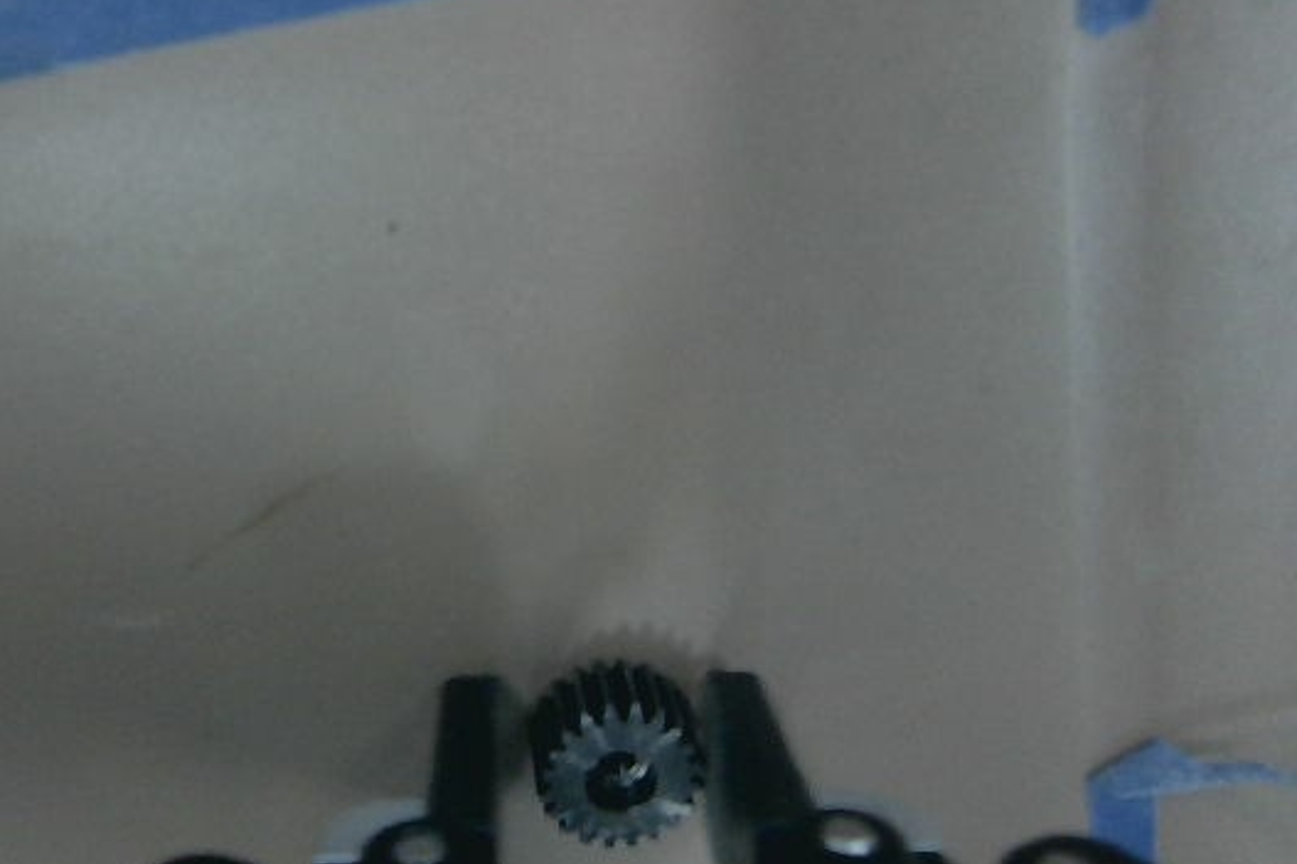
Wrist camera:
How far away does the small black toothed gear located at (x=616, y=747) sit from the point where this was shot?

14.9 cm

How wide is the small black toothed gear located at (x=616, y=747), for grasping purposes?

2.2 cm

